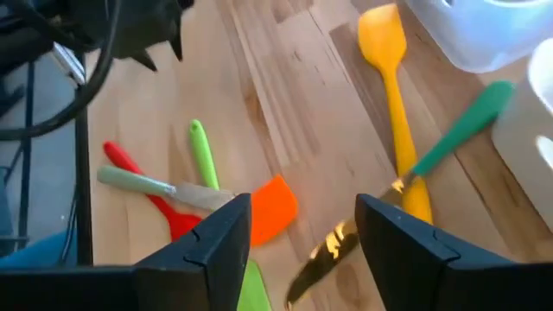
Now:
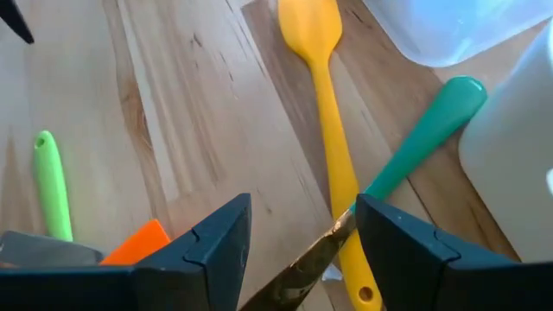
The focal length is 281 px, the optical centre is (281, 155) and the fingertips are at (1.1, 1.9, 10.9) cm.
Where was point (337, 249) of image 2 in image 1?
[401, 196]
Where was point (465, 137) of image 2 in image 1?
[495, 126]
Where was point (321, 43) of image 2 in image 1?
[390, 57]
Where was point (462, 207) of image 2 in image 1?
[495, 173]
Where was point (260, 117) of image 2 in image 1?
[345, 111]
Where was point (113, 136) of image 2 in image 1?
[241, 124]
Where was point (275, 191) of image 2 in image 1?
[356, 159]
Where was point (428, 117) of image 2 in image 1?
[470, 111]
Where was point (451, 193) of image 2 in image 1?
[486, 164]
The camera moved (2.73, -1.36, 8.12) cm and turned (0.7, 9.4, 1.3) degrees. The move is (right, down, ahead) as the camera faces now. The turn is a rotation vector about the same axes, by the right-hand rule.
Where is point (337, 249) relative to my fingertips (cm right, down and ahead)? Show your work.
Same point in image 1: (401, 196)
Lens distortion: small
Corrected for the turn = (401, 196) rotated by (-0.7, -9.4, -1.3) degrees = (351, 195)
Parallax in y = 195 - 249 = -54 px
Pixels from centre = 195 - 155 = 40 px
Depth = (focal length * move down - pixels from centre * move ahead) / parallax = (281 * (-1.36) - 40 * 8.12) / (-54) = (-382.16 - 324.8) / (-54) = -706.96 / (-54) = 13.1 cm
Right of the camera = (x - centre x) * depth / focal length = (337 - 281) * 13.1 / 281 = 2.6 cm
Down from the camera = (y - centre y) * depth / focal length = (249 - 155) * 13.1 / 281 = 4.4 cm
Offset = (right, down, depth) - fingertips = (2.6, 4.4, 13.1) - (1.1, 1.9, 10.9) = (1.5, 2.5, 2.2) cm
Would closing now pinch that exact spot? no
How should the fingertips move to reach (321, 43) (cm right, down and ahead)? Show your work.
Same point in image 1: (390, 57)
Lens distortion: small
Corrected for the turn = (390, 57) rotated by (-0.7, -9.4, -1.3) degrees = (337, 64)
Parallax in y = 64 - 43 = 21 px
Pixels from centre = 64 - 155 = -91 px
Depth = (focal length * move down - pixels from centre * move ahead) / parallax = (281 * (-1.36) - (-91) * 8.12) / 21 = (-382.16 - (-738.92)) / 21 = 356.76 / 21 = 17.0 cm
Right of the camera = (x - centre x) * depth / focal length = (321 - 281) * 17.0 / 281 = 2.4 cm
Down from the camera = (y - centre y) * depth / focal length = (43 - 155) * 17.0 / 281 = -6.8 cm
Offset = (right, down, depth) - fingertips = (2.4, -6.8, 17.0) - (1.1, 1.9, 10.9) = (1.3, -8.7, 6.1) cm
Would closing now pinch that exact spot? no
